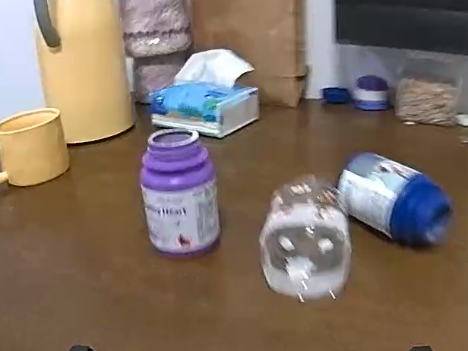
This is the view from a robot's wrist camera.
Query: In the picture, is moving to the blue-capped bottle at <391, 188> from the centre a move towards or away from the right edge?
Result: towards
Query: Looking at a see-through print of this image from the printed side, is the blue-capped bottle at <391, 188> to the right or left of the purple jar?
Result: right
